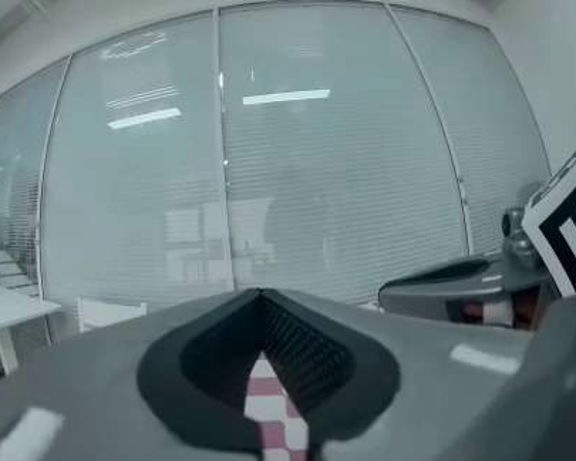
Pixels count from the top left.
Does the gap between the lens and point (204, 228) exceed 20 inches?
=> Yes.
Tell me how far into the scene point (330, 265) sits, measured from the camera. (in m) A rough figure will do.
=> 0.85 meters.
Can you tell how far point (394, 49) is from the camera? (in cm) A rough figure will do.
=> 85 centimeters.
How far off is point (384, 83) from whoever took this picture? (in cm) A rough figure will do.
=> 85 centimeters.
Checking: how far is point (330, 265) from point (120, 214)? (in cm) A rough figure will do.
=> 90 centimeters.
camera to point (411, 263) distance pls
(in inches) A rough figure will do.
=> 35 inches.
